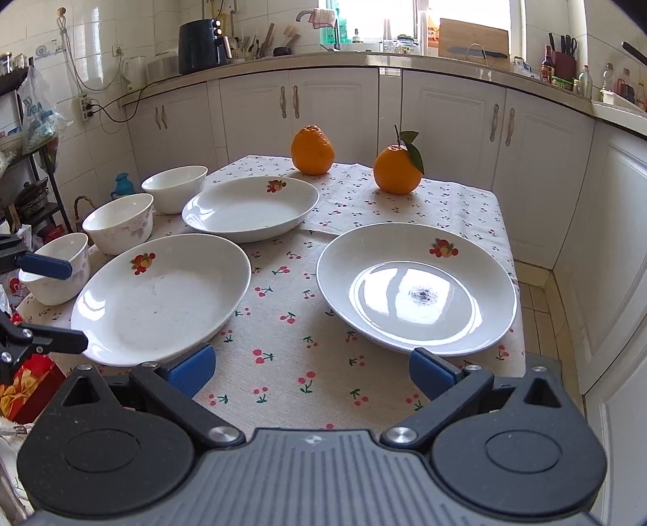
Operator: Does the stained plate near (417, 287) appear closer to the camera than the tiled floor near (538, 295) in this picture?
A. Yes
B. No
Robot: A
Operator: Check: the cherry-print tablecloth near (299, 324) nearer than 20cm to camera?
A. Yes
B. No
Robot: B
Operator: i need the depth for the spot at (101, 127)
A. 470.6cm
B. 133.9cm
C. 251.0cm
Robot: B
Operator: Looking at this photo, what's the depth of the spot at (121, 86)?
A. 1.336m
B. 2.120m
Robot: A
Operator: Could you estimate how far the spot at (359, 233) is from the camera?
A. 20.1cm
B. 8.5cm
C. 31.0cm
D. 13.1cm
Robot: C
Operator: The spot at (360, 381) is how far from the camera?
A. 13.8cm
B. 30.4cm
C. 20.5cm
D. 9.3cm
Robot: C
